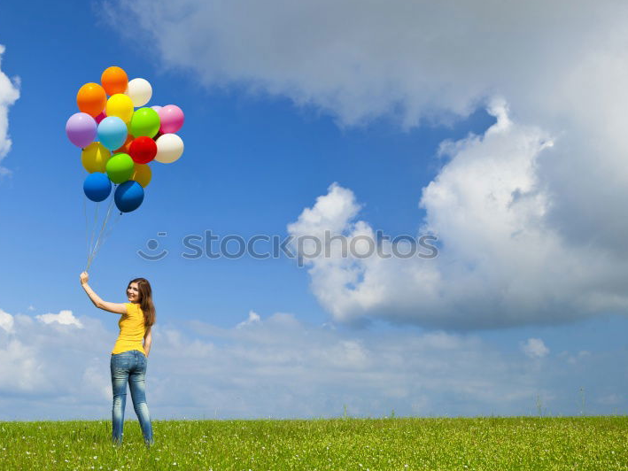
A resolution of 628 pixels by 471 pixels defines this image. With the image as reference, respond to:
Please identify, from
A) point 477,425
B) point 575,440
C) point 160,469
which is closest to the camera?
point 160,469

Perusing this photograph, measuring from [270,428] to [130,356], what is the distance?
561 cm

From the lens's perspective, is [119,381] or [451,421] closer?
[119,381]

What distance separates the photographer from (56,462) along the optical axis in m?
10.5

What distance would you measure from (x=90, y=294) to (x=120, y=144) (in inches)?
132

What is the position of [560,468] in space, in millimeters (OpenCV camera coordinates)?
(4529, 4302, 11915)

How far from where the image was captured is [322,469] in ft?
36.2

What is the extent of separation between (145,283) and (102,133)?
3.31 m

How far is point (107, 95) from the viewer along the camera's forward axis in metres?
14.6

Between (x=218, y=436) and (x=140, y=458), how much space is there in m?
4.15

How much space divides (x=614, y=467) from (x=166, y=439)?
9003 mm

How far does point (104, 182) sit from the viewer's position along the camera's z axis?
13.6 m

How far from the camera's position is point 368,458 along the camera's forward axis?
1230 centimetres

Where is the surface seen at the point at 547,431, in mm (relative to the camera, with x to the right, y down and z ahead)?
(5988, 5036, 16598)

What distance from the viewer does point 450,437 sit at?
15.3 meters

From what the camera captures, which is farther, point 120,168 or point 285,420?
point 285,420

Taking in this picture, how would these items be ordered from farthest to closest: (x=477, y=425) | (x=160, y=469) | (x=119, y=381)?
1. (x=477, y=425)
2. (x=119, y=381)
3. (x=160, y=469)

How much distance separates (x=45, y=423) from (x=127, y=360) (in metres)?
6.82

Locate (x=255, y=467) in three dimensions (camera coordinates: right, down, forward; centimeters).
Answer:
(-101, 402, 1096)

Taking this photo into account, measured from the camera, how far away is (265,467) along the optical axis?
11.0 meters

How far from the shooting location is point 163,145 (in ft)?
45.9

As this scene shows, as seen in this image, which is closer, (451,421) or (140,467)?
(140,467)

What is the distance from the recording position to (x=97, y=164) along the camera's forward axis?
1397 cm
